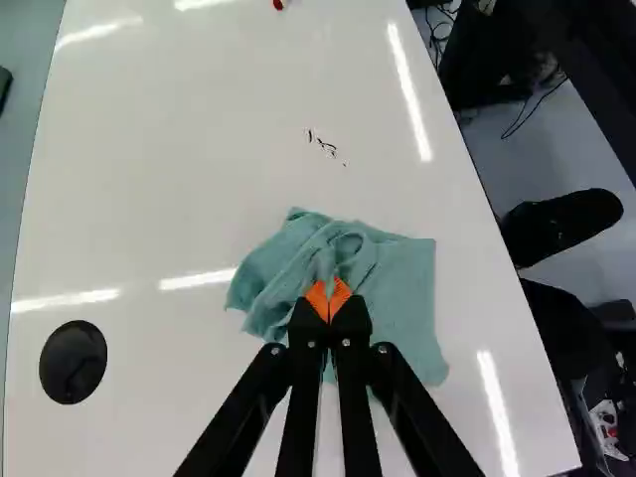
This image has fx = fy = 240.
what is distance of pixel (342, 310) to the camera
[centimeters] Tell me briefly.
Pixel (342, 310) has a depth from the camera of 14cm.

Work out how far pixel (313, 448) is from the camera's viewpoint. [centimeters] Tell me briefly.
The distance between the lens and pixel (313, 448) is 8cm.

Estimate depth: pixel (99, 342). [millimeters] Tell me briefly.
From the viewpoint of this photo, pixel (99, 342) is 245mm away.

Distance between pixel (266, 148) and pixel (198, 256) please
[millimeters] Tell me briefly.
The distance of pixel (266, 148) from pixel (198, 256) is about 159mm.

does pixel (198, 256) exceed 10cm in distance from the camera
yes

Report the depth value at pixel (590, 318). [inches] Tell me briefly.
The camera sees pixel (590, 318) at a depth of 26in.

